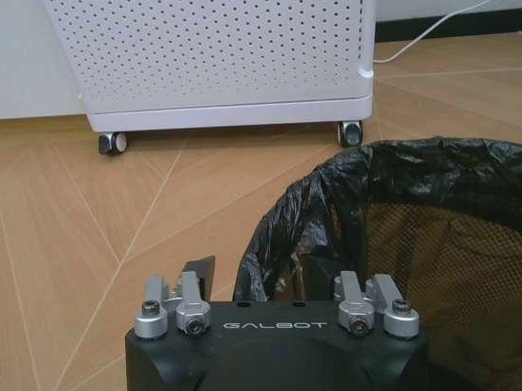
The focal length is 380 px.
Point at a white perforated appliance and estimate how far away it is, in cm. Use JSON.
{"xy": [181, 38], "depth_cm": 62.5}
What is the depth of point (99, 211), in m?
0.658
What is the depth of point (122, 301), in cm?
50.3
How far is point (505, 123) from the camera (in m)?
0.685
